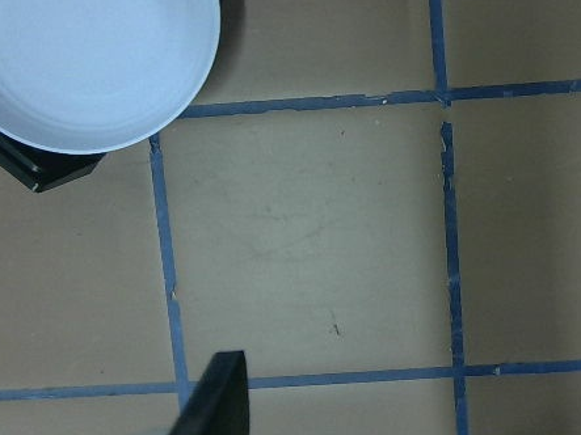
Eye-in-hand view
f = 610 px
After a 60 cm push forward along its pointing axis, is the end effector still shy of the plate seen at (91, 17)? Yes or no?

no

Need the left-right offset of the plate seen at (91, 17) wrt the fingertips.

Probably 23.9 cm to the left.

